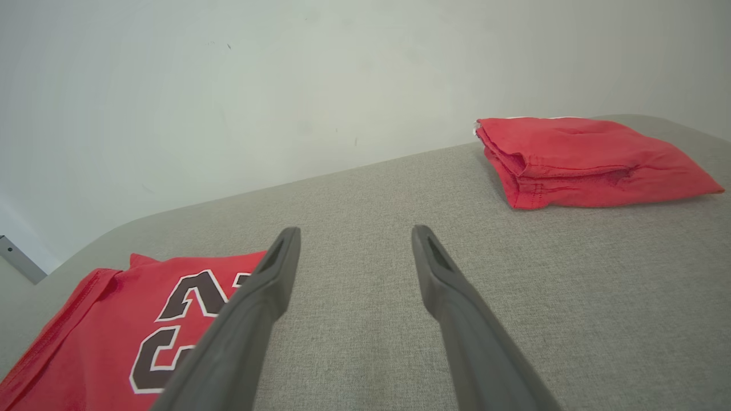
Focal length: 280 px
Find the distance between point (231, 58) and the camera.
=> 555 millimeters
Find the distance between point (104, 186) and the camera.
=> 736 millimeters
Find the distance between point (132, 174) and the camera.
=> 710 millimeters
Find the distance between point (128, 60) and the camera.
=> 571 millimeters
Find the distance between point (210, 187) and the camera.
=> 712 millimeters
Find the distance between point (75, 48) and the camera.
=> 562 millimeters
